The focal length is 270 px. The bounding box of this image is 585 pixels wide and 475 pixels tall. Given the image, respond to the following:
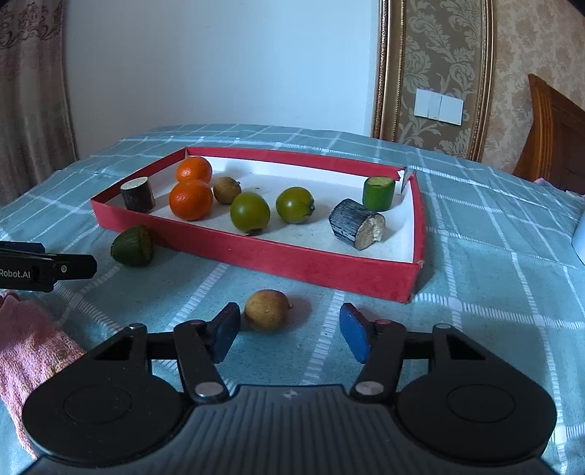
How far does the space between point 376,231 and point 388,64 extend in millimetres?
685

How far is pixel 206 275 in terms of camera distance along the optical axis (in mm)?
199

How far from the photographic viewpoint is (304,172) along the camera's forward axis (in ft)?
1.11

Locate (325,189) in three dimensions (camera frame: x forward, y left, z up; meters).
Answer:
(0.319, -0.042, 0.065)

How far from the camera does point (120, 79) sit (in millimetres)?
765

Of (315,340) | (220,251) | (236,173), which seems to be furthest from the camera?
(236,173)

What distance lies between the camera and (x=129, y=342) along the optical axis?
0.07 metres

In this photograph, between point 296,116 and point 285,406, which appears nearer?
point 285,406

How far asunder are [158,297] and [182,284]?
0.02 m

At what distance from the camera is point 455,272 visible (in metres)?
0.20

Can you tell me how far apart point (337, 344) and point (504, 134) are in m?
1.08

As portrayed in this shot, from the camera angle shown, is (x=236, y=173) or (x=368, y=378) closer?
(x=368, y=378)

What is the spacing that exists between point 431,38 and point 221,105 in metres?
0.73

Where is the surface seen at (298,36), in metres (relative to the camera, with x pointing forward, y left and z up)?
(0.682, -0.026, 0.653)

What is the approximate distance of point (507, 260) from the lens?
217mm

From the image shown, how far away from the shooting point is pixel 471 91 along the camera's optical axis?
637 millimetres

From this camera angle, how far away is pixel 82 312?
154mm

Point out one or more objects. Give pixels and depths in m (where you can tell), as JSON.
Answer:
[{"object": "small brown fruit", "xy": [267, 310], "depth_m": 0.149}, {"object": "teal checked cloth", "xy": [493, 274], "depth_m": 0.201}, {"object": "pink towel", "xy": [29, 351]}, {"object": "green cylinder", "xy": [379, 192], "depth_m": 0.264}]
